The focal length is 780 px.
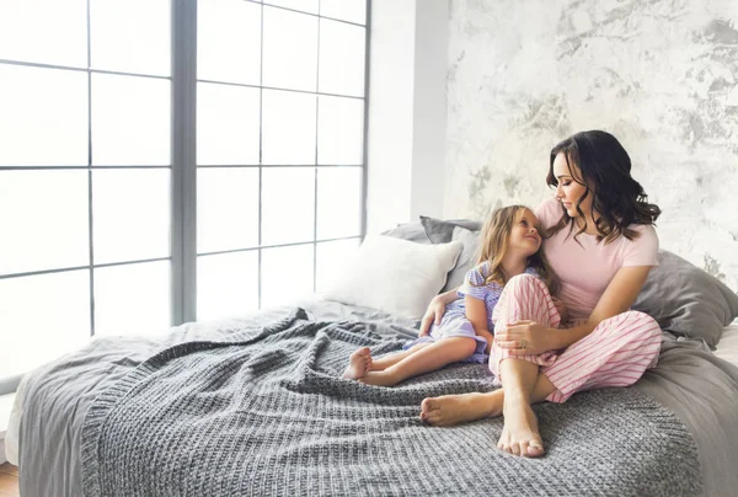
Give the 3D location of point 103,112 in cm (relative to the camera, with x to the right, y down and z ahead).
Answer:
(-103, -53, 302)

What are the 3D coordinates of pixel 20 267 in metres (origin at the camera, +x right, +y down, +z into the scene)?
(-1.27, 0.07, 2.83)

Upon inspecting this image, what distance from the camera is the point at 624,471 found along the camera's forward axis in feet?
4.90

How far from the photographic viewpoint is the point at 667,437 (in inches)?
66.4

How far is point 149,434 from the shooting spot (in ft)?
5.48

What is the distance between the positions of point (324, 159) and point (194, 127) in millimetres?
926

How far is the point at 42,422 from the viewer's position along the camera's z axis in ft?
6.45

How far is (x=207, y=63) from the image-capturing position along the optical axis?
3.40 meters

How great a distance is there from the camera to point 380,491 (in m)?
1.38

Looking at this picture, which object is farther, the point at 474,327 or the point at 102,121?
the point at 102,121

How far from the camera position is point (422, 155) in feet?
13.1

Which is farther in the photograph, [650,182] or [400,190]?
[400,190]

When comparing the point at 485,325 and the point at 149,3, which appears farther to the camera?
the point at 149,3

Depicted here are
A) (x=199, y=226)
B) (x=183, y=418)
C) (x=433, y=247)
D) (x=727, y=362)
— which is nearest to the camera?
(x=183, y=418)

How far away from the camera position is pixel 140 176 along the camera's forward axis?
10.4ft

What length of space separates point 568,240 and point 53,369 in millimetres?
1485

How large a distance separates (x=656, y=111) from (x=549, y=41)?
64 centimetres

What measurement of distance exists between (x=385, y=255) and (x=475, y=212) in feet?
3.86

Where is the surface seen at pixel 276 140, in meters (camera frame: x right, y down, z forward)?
(-0.45, -0.52, 3.79)

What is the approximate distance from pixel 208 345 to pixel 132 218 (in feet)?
3.62

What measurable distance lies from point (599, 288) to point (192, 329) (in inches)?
50.2

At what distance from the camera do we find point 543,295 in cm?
203

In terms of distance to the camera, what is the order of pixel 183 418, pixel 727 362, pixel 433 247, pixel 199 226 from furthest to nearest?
pixel 199 226
pixel 433 247
pixel 727 362
pixel 183 418
